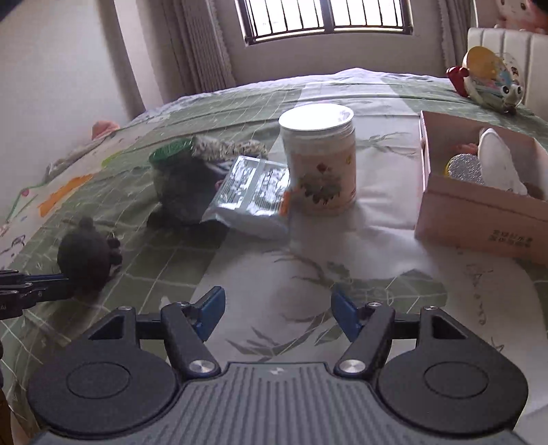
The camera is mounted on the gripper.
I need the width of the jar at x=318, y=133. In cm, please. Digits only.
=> 6.9
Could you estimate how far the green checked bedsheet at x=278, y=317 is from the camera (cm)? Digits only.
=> 18.5
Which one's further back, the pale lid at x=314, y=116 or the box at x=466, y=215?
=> pale lid
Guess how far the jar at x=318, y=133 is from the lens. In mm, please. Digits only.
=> 213
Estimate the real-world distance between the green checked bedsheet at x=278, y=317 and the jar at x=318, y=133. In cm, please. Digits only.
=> 15.8
